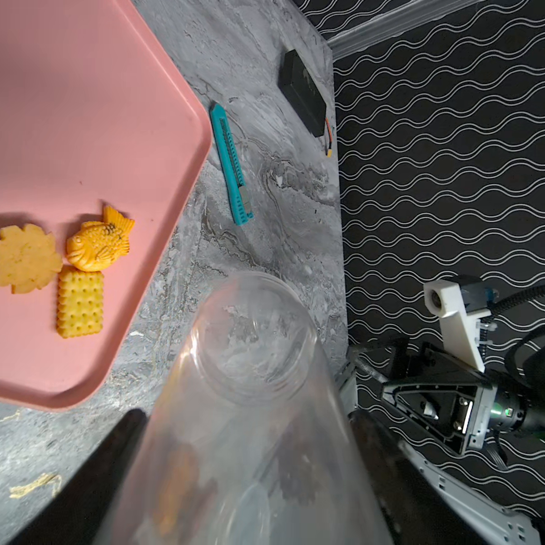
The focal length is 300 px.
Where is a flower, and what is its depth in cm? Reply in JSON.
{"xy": [24, 260], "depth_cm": 20.2}
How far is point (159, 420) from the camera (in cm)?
7.4
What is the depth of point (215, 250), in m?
0.372
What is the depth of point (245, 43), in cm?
43.5
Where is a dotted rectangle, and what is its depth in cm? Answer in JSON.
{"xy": [80, 304], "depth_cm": 23.1}
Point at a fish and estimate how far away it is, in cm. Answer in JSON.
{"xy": [100, 243], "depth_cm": 23.9}
